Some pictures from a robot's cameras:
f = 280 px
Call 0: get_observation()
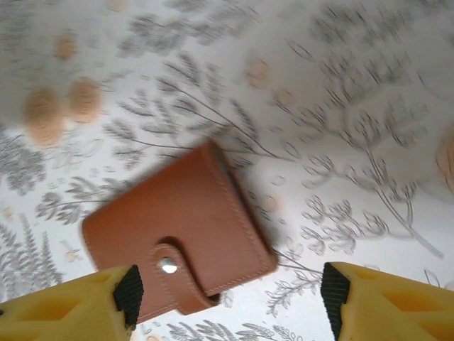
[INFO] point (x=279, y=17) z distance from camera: 133 mm
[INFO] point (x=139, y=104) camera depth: 168 mm
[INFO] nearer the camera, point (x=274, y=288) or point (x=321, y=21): Point (x=321, y=21)
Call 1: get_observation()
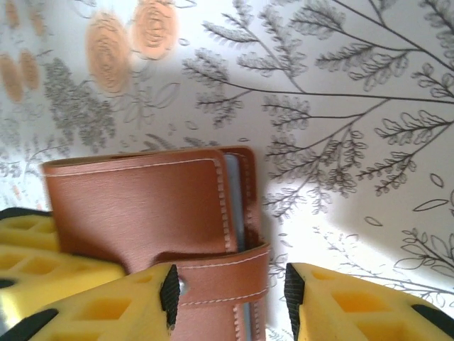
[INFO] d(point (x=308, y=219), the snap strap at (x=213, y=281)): 44 mm
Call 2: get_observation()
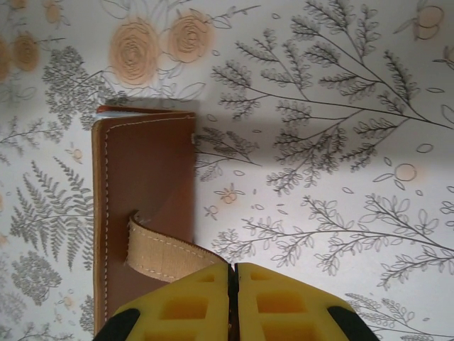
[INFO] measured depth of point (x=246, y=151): 163 mm
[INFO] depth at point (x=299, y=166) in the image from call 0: 139 mm
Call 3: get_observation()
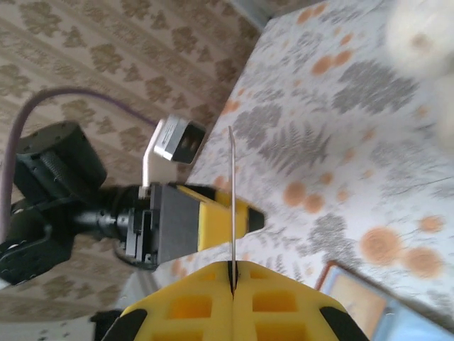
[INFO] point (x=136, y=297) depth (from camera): 690 mm
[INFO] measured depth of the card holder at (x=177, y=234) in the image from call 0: 147 mm
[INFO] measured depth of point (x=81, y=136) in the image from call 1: 196 mm
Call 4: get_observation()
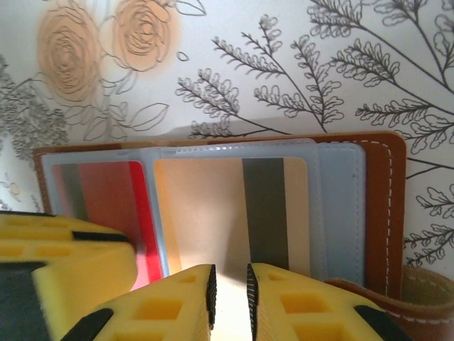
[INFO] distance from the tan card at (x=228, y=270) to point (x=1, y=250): 70 mm
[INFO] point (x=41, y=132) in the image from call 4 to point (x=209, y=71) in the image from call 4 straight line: 100 mm
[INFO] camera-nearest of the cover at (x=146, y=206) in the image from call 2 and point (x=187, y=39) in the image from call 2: The cover at (x=146, y=206) in the image from call 2
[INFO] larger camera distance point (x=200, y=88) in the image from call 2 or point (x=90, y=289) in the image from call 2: Point (x=90, y=289) in the image from call 2
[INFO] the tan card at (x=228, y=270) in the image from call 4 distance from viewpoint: 98 mm
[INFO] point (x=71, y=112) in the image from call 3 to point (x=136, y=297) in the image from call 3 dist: 471 mm
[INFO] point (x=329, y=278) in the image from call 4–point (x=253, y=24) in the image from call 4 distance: 81 mm
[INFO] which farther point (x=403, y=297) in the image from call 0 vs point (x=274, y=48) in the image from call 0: Point (x=274, y=48) in the image from call 0
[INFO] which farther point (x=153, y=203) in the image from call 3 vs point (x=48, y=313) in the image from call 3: Point (x=48, y=313) in the image from call 3
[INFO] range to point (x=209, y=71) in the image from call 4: 94 mm
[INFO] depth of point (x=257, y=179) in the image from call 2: 164 mm
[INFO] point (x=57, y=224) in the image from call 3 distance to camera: 264 mm
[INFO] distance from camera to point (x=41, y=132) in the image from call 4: 138 mm
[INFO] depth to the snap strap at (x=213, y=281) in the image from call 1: 104 mm
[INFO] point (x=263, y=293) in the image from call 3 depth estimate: 70 mm
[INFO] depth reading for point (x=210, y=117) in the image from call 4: 98 mm
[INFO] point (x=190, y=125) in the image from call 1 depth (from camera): 133 mm
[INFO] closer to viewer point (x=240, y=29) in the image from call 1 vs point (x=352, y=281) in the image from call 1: Point (x=352, y=281) in the image from call 1
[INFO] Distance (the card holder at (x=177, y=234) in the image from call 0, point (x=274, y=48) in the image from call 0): 107 mm
